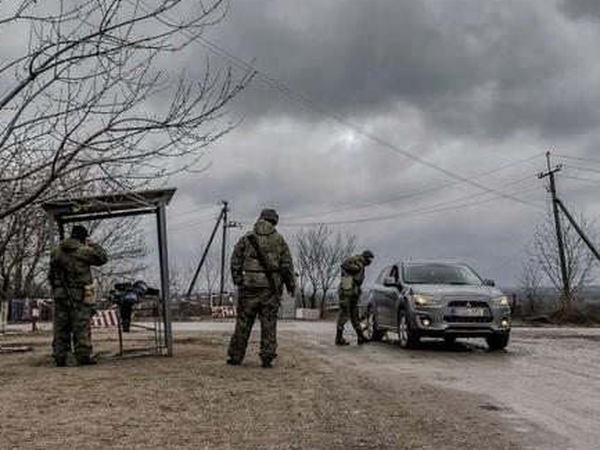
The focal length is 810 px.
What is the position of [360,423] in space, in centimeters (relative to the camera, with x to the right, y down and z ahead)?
(50, 164, 672)

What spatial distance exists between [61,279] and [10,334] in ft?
42.6

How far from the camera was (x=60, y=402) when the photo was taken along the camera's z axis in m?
7.60

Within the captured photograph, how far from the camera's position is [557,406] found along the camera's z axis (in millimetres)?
7604

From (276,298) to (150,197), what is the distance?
2364 mm

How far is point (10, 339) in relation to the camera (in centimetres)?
1901

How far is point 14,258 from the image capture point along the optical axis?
20470 millimetres

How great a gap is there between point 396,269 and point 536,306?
1134 inches

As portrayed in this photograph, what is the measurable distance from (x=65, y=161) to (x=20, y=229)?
8.42m

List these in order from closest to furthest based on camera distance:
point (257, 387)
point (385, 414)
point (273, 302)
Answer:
point (385, 414) < point (257, 387) < point (273, 302)

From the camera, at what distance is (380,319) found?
1574 centimetres

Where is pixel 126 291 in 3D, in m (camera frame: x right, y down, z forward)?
(-3.06, 1.17, 14.22)

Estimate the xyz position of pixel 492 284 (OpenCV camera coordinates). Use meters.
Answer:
(3.42, 1.06, 14.42)

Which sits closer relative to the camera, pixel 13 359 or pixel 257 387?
pixel 257 387

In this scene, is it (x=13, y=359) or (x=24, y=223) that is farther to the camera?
(x=24, y=223)

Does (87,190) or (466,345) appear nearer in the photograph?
(87,190)

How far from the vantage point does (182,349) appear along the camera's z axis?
13.9 m

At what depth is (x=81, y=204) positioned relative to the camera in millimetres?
11215

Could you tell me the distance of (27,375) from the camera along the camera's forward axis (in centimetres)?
975

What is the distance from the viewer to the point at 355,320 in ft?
52.1

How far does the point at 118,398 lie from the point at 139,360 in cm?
382

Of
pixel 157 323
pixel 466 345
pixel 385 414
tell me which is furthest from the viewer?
pixel 466 345

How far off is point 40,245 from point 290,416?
72.8 ft
